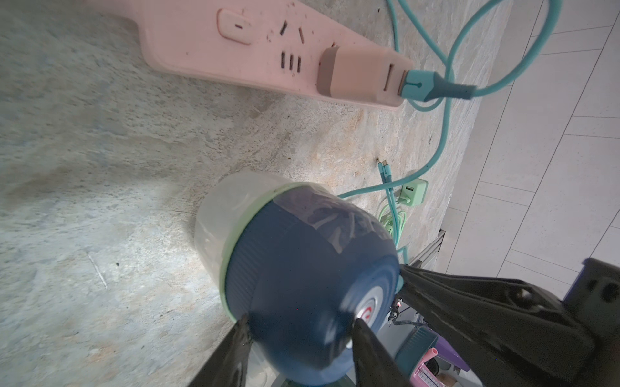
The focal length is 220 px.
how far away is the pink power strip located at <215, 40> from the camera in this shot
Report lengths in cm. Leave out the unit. 9.9
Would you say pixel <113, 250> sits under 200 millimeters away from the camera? yes
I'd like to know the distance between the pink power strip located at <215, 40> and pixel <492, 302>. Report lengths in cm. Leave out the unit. 18.9
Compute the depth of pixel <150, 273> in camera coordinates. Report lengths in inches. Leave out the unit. 5.4
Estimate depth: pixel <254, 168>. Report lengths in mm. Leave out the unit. 164
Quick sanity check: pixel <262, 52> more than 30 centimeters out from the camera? no
